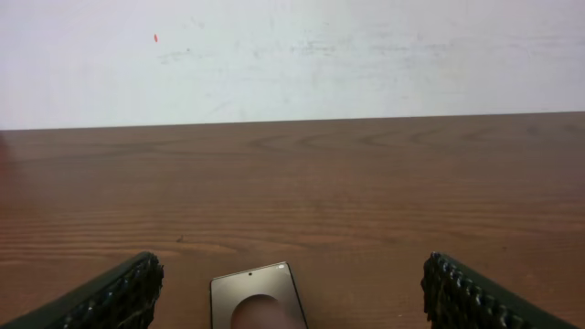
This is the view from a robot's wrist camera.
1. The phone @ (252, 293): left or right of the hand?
Left
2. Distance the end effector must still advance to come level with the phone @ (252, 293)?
11.7 centimeters
